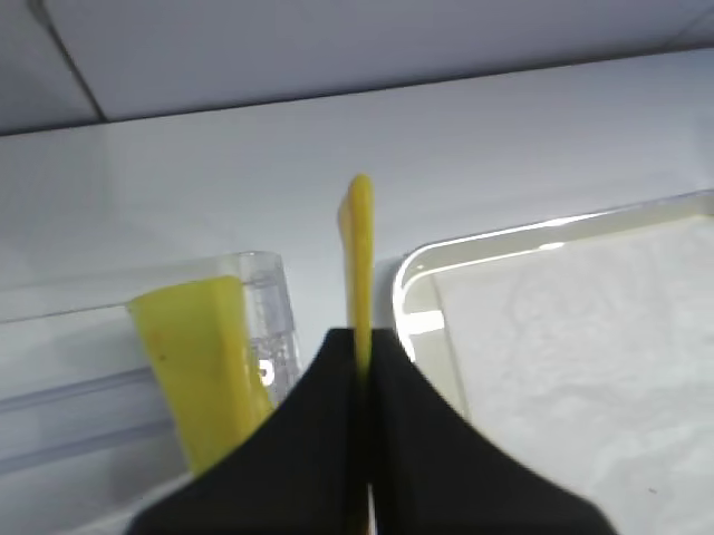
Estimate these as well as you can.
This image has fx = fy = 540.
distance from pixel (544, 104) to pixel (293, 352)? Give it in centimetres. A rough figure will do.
roughly 23cm
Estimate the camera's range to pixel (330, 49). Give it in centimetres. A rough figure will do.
I'd estimate 31cm.
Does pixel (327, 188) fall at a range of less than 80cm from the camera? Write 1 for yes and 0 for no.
1
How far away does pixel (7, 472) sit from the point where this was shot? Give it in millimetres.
Depth: 261mm.
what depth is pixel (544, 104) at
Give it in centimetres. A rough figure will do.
It's roughly 36cm from the lens.
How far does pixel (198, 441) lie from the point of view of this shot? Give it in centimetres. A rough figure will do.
20cm.
